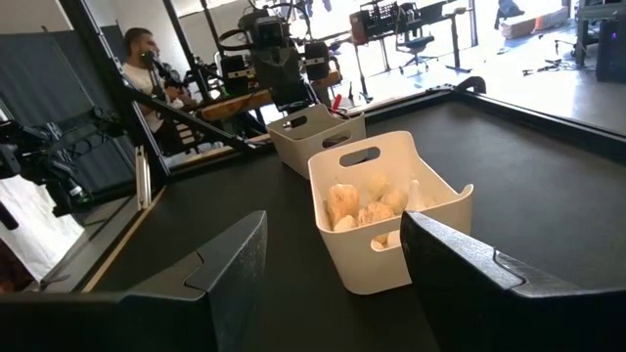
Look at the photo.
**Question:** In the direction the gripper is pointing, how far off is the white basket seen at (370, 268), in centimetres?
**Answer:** 14 cm

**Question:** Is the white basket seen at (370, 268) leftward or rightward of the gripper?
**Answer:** Right

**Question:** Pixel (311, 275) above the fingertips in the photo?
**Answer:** No

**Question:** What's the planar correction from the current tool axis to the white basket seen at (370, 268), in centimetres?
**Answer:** Right: 4 cm and down: 12 cm

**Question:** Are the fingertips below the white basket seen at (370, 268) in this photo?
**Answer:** No

